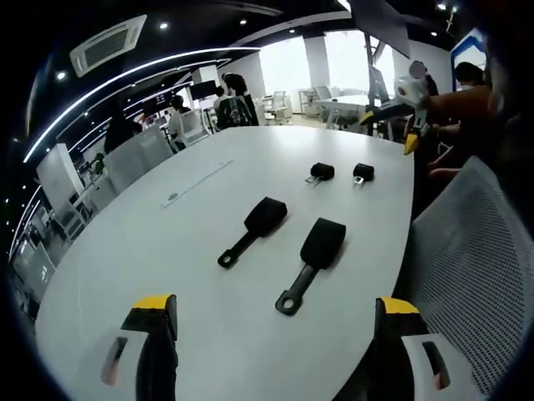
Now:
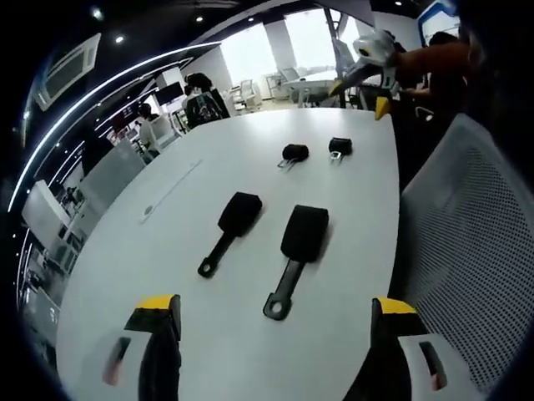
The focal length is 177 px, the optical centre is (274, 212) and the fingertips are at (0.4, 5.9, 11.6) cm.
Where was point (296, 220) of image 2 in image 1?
[317, 230]
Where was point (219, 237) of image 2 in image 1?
[243, 234]
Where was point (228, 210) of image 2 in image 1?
[255, 211]
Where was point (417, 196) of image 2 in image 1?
[425, 227]
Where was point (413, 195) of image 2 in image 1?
[422, 225]
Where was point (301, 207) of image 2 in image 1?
[323, 220]
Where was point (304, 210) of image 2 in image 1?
[326, 224]
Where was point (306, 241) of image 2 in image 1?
[323, 251]
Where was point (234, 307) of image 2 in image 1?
[248, 298]
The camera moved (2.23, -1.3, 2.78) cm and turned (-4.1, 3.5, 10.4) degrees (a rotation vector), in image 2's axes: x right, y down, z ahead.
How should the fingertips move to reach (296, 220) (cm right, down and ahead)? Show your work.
Match in image 1: (317, 230)
Lens distortion: too large to triangulate
Depth by eye ~ 23.0 cm
Right of the camera = (x - centre x) * depth / focal length = (296 - 274) * 23.0 / 177 = 2.9 cm
Down from the camera = (y - centre y) * depth / focal length = (220 - 212) * 23.0 / 177 = 1.0 cm
From the fingertips = (right, down, depth) - fingertips = (2.9, 1.0, 23.0) - (0.4, 5.9, 11.6) = (2.5, -4.9, 11.4) cm
Between the fingers? no
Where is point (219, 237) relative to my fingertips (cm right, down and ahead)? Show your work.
Match in image 1: (243, 234)
Lens distortion: too large to triangulate
Depth by eye ~ 28.2 cm
Right of the camera ~ -9.0 cm
Down from the camera ~ 4.2 cm
From the fingertips = (right, down, depth) - fingertips = (-9.0, 4.2, 28.2) - (0.4, 5.9, 11.6) = (-9.4, -1.7, 16.6) cm
Between the fingers? no
